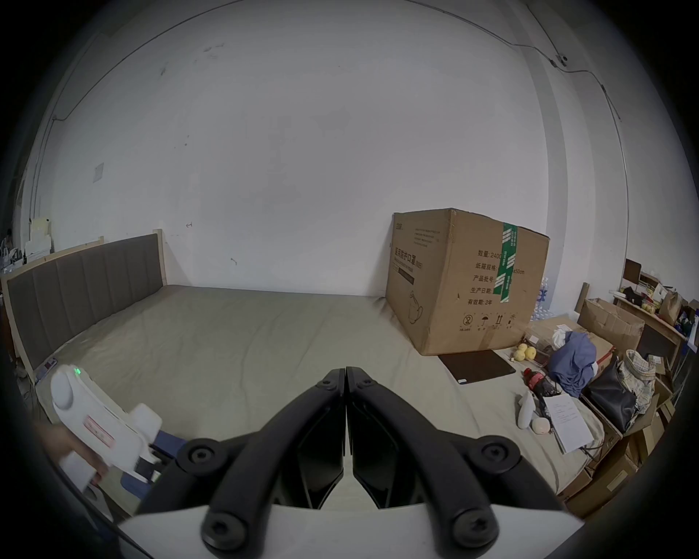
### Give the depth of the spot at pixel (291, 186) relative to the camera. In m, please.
1.032

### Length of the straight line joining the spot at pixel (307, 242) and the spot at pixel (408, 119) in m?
0.957

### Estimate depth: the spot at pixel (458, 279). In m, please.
0.594

